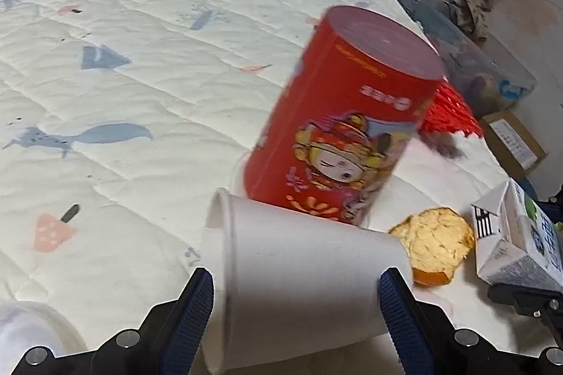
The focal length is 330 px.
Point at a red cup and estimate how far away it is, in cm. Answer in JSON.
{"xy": [359, 91], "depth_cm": 11.3}
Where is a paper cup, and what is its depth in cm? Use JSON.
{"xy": [296, 279], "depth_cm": 10.9}
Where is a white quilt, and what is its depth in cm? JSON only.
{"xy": [119, 94], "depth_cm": 21.2}
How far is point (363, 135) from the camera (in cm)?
12.4
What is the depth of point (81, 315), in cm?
12.7
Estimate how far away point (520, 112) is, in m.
0.94
